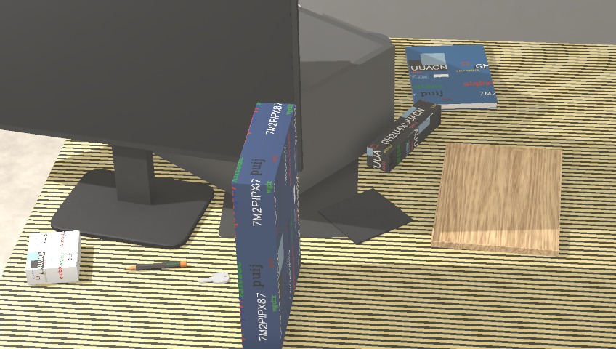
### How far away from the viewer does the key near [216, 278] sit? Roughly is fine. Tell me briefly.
It's roughly 7 feet from the lens.

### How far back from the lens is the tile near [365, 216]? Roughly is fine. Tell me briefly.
I'd say 7 feet.

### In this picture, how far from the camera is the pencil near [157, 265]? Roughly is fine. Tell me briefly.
7 feet, roughly.

